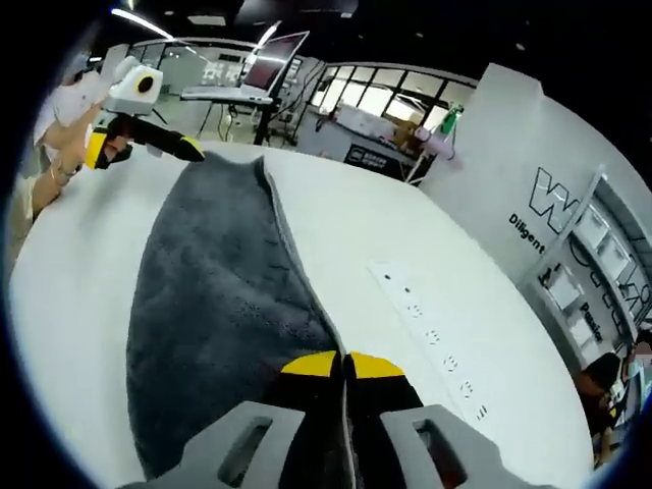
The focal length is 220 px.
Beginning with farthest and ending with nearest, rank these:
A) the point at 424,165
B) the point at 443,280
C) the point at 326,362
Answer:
the point at 424,165 > the point at 443,280 > the point at 326,362

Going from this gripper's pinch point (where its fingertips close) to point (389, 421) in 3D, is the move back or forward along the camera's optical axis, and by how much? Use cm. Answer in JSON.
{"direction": "back", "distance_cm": 7.3}

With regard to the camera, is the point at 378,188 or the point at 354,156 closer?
the point at 378,188

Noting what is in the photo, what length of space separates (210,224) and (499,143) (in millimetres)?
2669

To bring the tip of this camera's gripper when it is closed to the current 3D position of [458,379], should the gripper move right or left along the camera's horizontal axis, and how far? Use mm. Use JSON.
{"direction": "right", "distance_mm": 131}

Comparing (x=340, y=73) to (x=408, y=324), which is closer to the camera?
(x=408, y=324)

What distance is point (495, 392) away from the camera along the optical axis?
19.0cm

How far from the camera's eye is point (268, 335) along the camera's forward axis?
0.155m

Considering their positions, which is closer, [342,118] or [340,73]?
[342,118]

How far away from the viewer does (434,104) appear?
2756mm

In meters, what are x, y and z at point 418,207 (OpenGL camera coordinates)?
(0.253, 0.151, -0.635)

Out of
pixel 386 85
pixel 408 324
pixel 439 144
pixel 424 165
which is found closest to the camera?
pixel 408 324

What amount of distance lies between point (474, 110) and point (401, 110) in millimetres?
1995

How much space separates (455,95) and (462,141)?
57.43 inches

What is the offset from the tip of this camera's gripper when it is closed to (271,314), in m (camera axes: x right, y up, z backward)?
(-0.066, 0.006, -0.042)

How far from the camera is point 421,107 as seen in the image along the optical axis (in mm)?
3001

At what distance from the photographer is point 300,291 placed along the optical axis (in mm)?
199

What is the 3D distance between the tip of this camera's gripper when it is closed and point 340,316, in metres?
0.080

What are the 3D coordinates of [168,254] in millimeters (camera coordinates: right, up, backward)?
(-160, 1, -158)

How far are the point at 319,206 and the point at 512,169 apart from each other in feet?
7.903

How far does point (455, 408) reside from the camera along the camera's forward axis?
0.528ft

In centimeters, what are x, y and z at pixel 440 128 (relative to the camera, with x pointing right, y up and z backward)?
(104.4, 128.4, -173.6)

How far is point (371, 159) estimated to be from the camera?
211.0 centimetres

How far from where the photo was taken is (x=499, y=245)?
184.7 cm

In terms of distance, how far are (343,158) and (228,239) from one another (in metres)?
2.016

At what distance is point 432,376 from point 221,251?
25.5 centimetres

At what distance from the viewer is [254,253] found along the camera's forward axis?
0.701 feet
